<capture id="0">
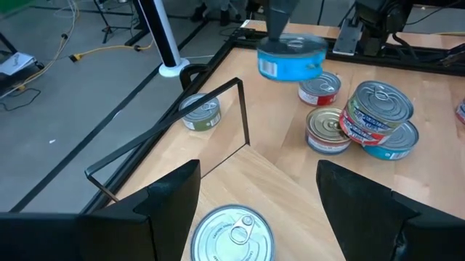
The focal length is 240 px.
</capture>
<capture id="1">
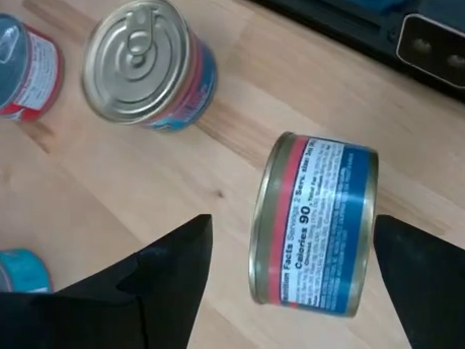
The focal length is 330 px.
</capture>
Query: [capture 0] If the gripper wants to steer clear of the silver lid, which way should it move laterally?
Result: left
